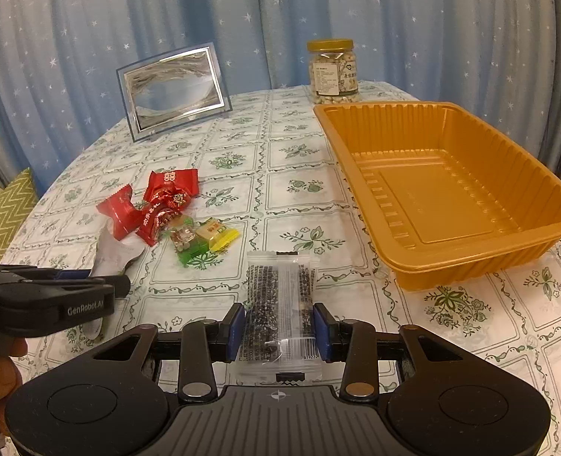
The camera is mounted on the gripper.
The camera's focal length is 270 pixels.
> Is it the spot at (297, 18) or the spot at (275, 440) that's closer to the camera?
spot at (275, 440)
> For the spot at (356, 194) and the spot at (252, 297), how much farther from the camera is the first? I need it in centimetres.
3.3
> Roughly how far is the spot at (162, 210) from the spot at (185, 28) in the actual scene? I need it in centimetres.
70.2
> What's the length of the vector from the spot at (356, 194) to the spot at (244, 357)? I need it in centimetres.
11.9
